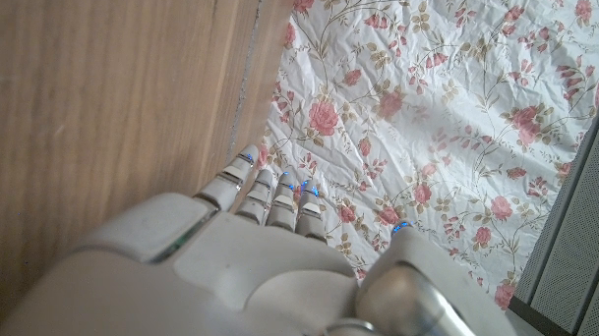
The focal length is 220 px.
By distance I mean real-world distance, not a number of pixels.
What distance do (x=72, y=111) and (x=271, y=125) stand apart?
482mm

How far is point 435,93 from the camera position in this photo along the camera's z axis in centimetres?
55.1

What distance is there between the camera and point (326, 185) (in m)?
0.583

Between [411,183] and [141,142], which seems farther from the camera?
[411,183]

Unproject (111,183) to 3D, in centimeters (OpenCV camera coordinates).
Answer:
(-10.3, 0.8, 12.2)

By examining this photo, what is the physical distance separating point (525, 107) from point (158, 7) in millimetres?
779

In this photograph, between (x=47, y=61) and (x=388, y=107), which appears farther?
(x=388, y=107)

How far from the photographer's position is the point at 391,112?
0.565 meters

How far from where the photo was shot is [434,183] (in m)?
0.578

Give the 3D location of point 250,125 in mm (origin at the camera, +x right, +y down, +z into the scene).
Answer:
(-87, -70, 396)

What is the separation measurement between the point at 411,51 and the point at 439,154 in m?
0.251

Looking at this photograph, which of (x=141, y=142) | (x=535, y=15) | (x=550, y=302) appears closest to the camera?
(x=141, y=142)

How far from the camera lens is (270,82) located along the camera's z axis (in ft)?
1.598

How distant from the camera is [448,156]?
0.577m

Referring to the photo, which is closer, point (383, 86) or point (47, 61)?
point (47, 61)

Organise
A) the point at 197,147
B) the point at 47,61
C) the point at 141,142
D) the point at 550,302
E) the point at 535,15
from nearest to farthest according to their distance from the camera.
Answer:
the point at 47,61 → the point at 141,142 → the point at 197,147 → the point at 535,15 → the point at 550,302

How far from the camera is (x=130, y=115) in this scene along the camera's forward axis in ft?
0.406

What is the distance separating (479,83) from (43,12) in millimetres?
728

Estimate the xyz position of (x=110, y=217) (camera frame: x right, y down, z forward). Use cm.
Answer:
(-10.7, 2.6, 12.6)

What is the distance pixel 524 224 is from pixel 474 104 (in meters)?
0.344

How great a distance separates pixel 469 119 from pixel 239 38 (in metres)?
0.589

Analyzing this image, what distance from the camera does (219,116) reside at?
0.822 ft

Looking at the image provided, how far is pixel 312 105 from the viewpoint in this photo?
56.3cm
